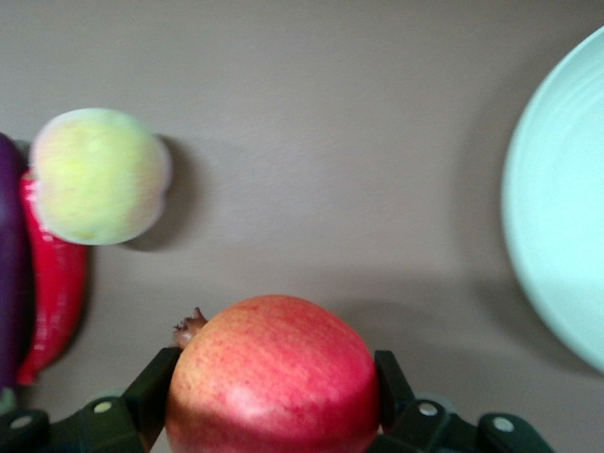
Is a pomegranate in the frame? Reply YES or NO.
Answer:
YES.
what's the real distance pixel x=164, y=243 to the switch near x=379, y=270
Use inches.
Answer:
I don't see any switch in this image.
Please give distance of pixel x=486, y=270 from pixel x=52, y=131. Use inches.
Answer:
From pixel x=486, y=270 to pixel x=52, y=131 it is 10.5 inches.
So how far away from us is pixel x=516, y=230 in this picture? Use inches.
Answer:
From the viewpoint of this photo, pixel x=516, y=230 is 8.7 inches away.
